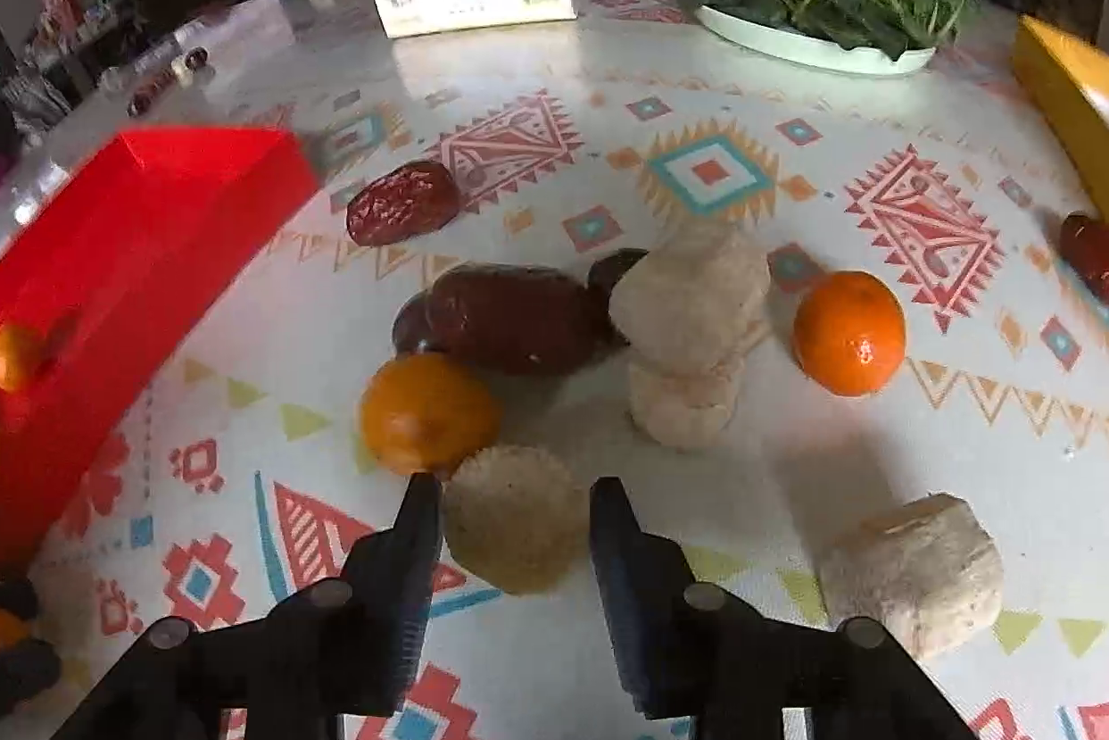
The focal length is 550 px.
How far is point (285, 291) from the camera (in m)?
0.200
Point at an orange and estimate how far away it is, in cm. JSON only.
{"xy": [428, 415], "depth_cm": 11.7}
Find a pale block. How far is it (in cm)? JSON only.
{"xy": [912, 572], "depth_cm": 7.4}
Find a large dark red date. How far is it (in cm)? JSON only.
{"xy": [518, 318], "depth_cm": 12.0}
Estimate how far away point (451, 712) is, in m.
0.104
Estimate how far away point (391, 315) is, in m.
0.180
